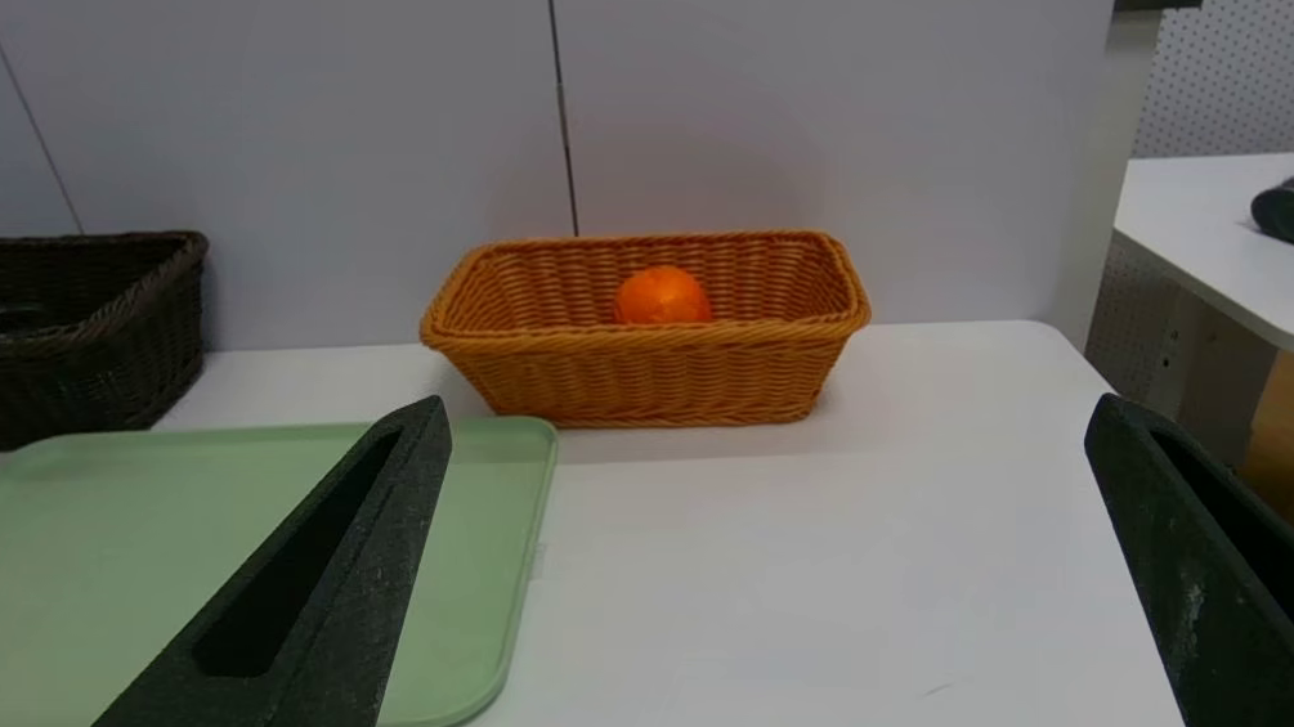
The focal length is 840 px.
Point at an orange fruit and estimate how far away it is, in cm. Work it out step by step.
Pixel: (661, 294)
Endpoints: (617, 296), (703, 292)
Size in the image = √((703 − 617)² + (296 − 292)²) = 86 px
Real size ≈ 6.1 cm
Depth = focal length × real size / size in the image = 840 × 6.1 / 86 = 59.6 cm
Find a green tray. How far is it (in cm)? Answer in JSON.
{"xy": [31, 596], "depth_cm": 45.2}
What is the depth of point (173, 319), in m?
0.635
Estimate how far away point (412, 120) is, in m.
0.626
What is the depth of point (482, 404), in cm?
62.5
